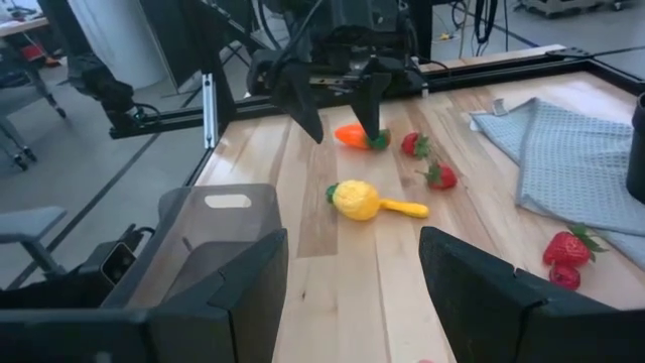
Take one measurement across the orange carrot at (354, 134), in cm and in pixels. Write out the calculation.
Physical size ≈ 9.2 cm
Endpoints: (335, 131), (389, 142)
Size in the image = √((389 − 335)² + (142 − 131)²) = 55 px
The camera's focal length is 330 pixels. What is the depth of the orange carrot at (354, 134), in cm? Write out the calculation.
Distance = focal length × physical size ÷ size in the image = 330 × 9.2 ÷ 55 = 55.2 cm
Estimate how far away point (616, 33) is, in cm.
308.7
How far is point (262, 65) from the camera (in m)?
0.32
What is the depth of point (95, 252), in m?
0.35
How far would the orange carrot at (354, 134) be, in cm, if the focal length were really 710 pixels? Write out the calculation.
Distance = focal length × physical size ÷ size in the image = 710 × 9.2 ÷ 55 = 118.8 cm
